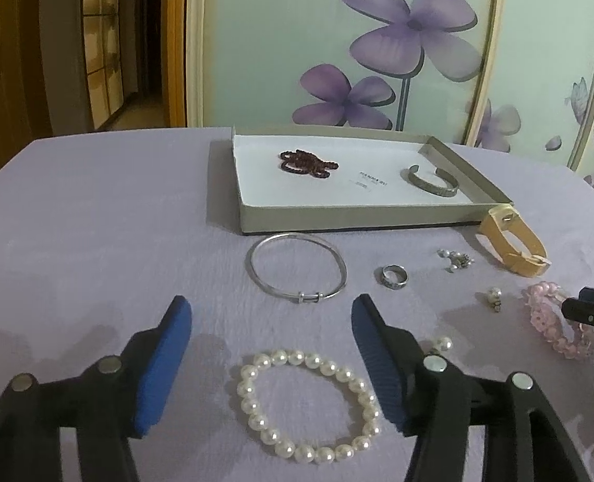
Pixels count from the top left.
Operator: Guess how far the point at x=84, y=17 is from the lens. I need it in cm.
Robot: 157 cm
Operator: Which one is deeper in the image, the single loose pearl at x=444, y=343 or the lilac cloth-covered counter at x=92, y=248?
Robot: the lilac cloth-covered counter
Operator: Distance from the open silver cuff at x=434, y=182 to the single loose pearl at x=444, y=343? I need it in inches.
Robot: 10 in
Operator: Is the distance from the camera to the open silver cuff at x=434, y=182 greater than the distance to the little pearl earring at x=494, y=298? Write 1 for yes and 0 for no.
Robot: 1
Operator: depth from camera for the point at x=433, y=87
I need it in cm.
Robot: 77 cm
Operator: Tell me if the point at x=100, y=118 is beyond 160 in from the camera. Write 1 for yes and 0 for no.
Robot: 0
